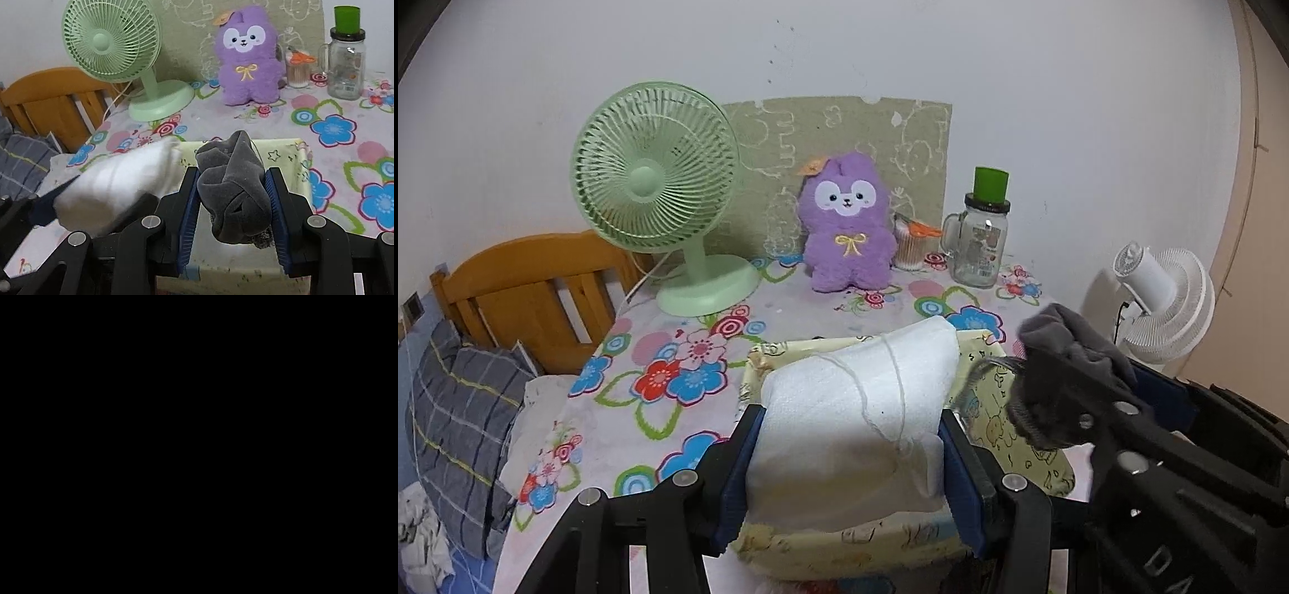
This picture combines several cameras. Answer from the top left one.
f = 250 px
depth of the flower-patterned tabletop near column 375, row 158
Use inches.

Approximately 13.0 inches

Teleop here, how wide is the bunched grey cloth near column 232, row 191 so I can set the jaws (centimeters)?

Approximately 2.8 centimeters

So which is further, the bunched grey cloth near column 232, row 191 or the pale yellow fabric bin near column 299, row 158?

The pale yellow fabric bin

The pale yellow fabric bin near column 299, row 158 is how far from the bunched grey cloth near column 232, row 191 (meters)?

Approximately 0.158 meters

